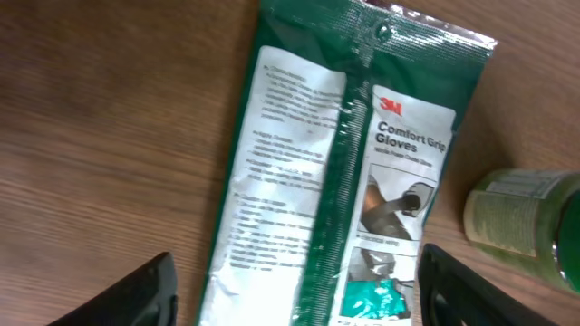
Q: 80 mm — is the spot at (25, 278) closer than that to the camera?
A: No
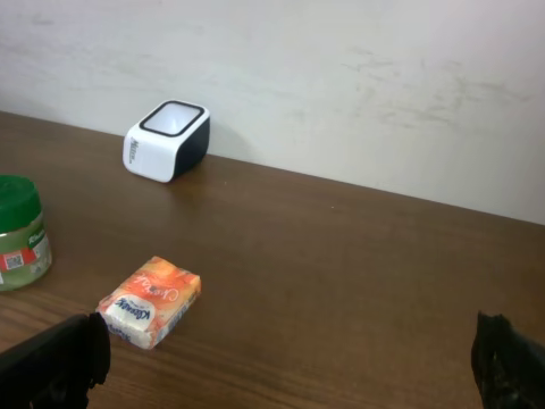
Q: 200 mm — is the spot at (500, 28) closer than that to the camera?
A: No
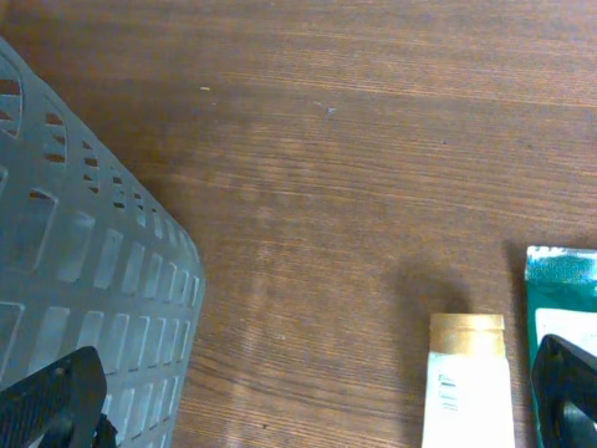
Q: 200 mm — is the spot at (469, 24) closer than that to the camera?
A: No
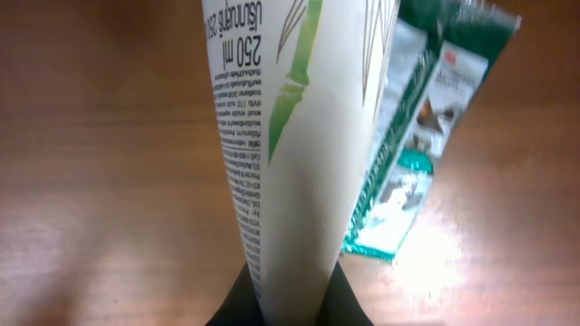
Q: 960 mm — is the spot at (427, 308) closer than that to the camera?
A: Yes
